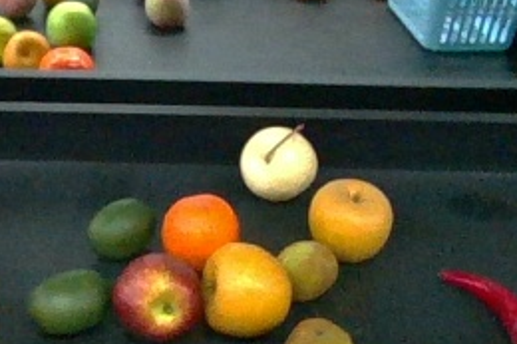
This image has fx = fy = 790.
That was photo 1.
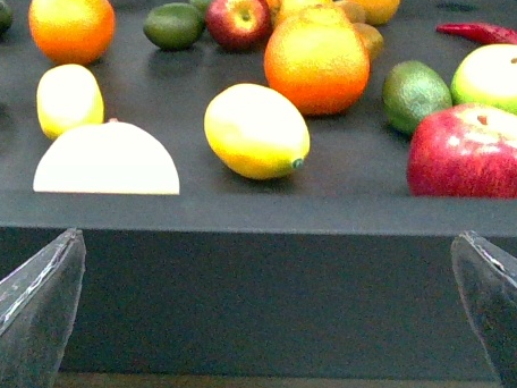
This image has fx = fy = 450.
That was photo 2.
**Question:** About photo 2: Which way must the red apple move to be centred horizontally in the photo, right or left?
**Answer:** left

